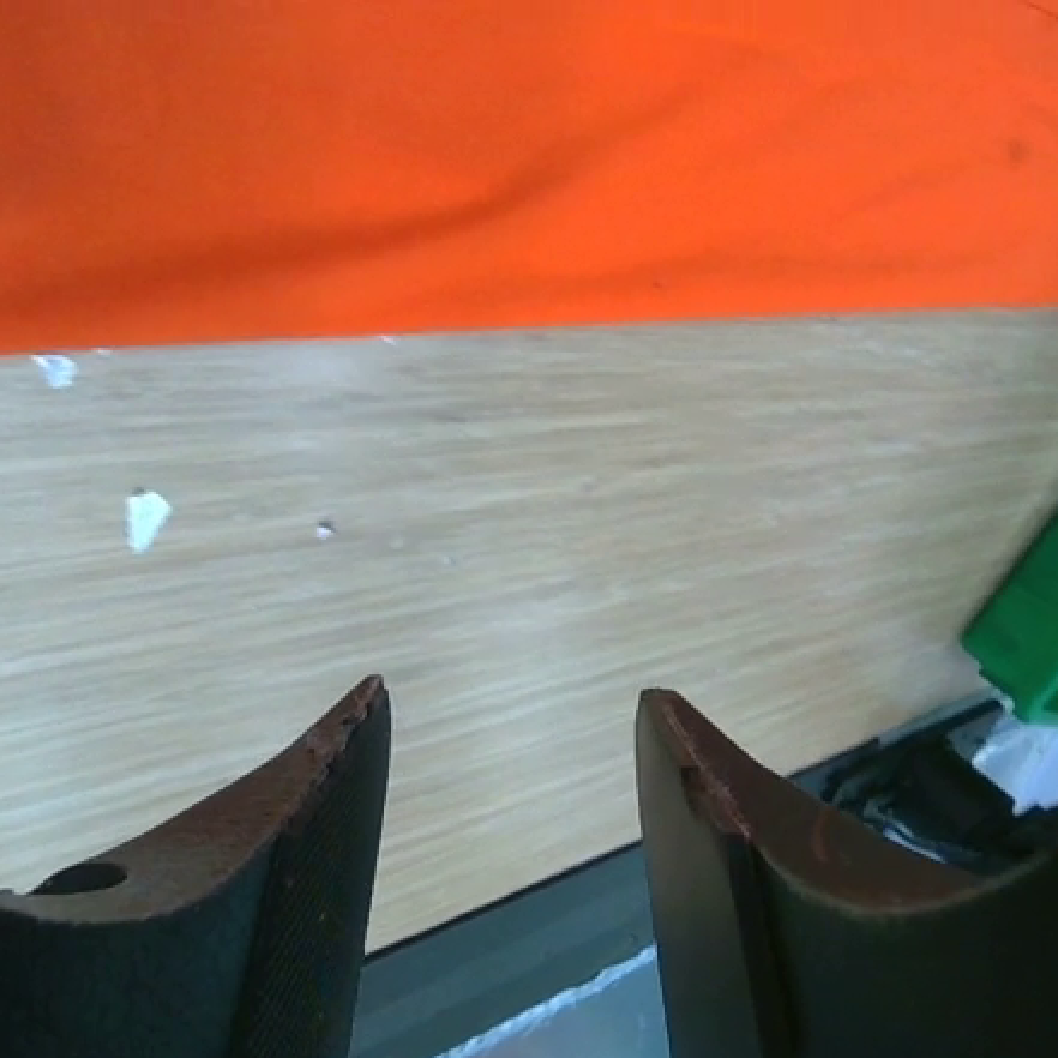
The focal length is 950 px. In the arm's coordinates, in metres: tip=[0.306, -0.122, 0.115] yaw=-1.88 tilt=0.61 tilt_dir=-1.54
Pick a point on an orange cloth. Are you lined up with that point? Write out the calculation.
Orange cloth: at (49, 173)
Spot straight below the gripper: (262, 412)
Error right in the image ≈ -0.031 m
Error up in the image ≈ 0.060 m
Image right, in the arm's axes = (cos(yaw), sin(yaw)) = (cos(-1.88), sin(-1.88)) = (-0.304, -0.953)
Image up, in the arm's axes = (-sin(yaw), cos(yaw)) = (0.953, -0.304)
Move = error right × image right + error up × image up = -0.031 × (-0.304, -0.953) + 0.060 × (0.953, -0.304) = (0.067, 0.011) m
Target = tip + move = (0.306, -0.122) + (0.067, 0.011) = (0.373, -0.111) m
Length of the move = √(0.067² + 0.011²) = 0.068 m
Lined up (within 0.02 m)? 0.068 ≥ 0.02, so no
